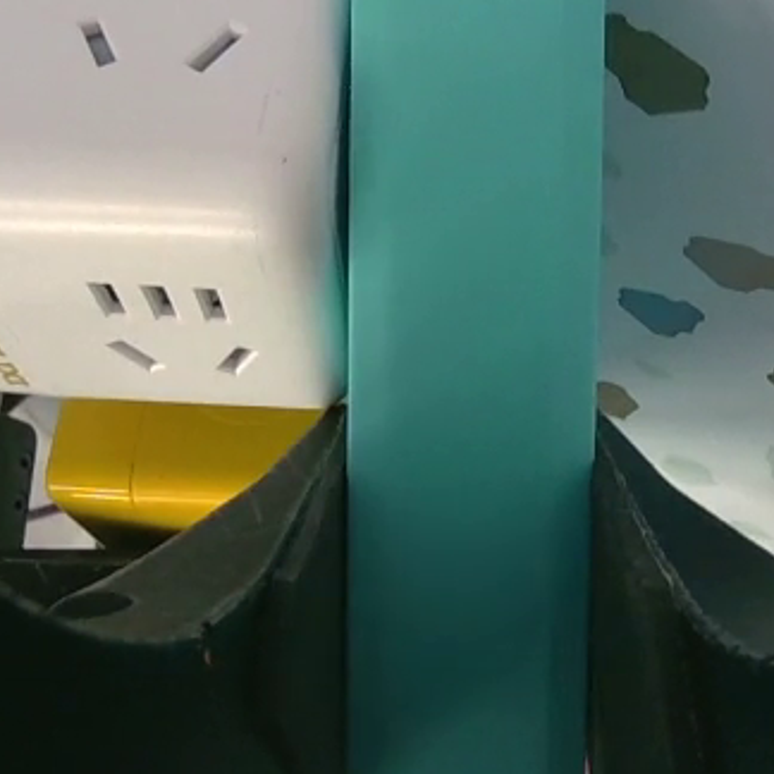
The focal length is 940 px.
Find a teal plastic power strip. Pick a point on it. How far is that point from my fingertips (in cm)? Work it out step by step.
Where the fingertips would meet: pixel (468, 419), depth ~ 14.9 cm
Teal plastic power strip: pixel (476, 10), depth ~ 11.2 cm
Ahead = object depth - fingertip depth = 11.2 - 14.9 = -3.7 cm
Right of the fingertips ~ 0.1 cm
Down from the fingertips ~ -5.3 cm
Straight-line distance = sqrt(ahead**2 + right**2 + down**2) = sqrt((-3.7)**2 + 0.1**2 + (-5.3)**2) = 6.5 cm
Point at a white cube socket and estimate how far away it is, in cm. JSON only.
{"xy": [72, 146], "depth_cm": 10.3}
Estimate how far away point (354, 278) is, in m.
0.113
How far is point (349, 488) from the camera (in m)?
0.115
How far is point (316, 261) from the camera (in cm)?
11.2
